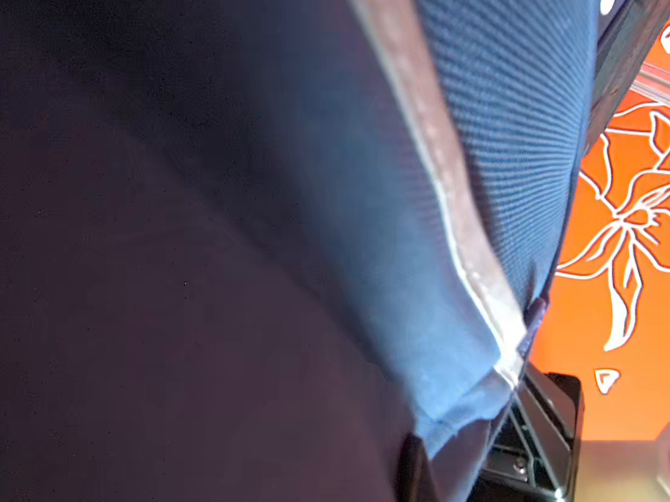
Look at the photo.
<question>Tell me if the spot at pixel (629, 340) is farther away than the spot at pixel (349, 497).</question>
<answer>yes</answer>
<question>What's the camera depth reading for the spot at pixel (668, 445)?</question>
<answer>~179 mm</answer>
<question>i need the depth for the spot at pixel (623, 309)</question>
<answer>~641 mm</answer>
